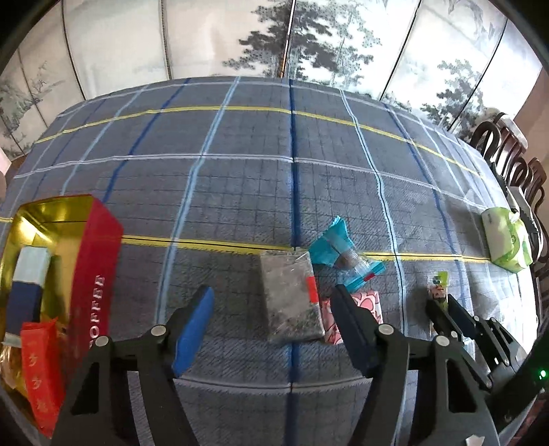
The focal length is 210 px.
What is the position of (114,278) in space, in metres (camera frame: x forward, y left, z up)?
(0.144, 0.139, -0.039)

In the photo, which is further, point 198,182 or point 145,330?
point 198,182

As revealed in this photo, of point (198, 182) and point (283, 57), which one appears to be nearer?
point (198, 182)

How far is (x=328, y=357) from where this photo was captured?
0.137 metres

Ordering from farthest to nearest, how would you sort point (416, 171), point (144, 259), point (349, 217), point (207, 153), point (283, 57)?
point (283, 57), point (416, 171), point (207, 153), point (349, 217), point (144, 259)

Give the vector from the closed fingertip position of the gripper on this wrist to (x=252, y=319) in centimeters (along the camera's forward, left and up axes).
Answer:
(1.5, 1.5, -2.9)

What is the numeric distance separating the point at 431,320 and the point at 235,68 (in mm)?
952

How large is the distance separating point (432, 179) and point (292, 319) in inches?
11.92

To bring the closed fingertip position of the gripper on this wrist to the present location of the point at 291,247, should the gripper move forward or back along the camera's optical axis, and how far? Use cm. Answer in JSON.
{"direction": "forward", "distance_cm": 4.6}

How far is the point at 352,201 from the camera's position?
0.207 meters

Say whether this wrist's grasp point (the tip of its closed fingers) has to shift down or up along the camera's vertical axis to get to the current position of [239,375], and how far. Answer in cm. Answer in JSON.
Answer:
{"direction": "down", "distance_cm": 6.7}

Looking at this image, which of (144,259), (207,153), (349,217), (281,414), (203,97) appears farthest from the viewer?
(203,97)

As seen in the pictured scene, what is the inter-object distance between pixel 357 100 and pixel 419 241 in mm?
307

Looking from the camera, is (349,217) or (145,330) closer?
(145,330)

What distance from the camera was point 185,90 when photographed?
29.5 cm

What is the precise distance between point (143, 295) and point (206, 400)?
95mm

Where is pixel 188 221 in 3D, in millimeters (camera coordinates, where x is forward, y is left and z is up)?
(177, 76, 10)

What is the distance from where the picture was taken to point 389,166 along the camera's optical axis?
246 mm

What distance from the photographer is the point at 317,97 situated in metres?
0.314

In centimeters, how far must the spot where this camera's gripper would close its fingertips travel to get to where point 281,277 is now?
1.0

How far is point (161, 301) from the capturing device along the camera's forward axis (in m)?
0.143

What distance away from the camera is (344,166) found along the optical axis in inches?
9.10

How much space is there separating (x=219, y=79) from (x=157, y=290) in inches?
15.40

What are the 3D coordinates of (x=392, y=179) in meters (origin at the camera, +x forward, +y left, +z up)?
(0.235, -0.152, 0.069)

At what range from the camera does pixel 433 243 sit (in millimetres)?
197

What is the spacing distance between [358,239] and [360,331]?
0.414 feet

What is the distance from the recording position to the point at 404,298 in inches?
6.46
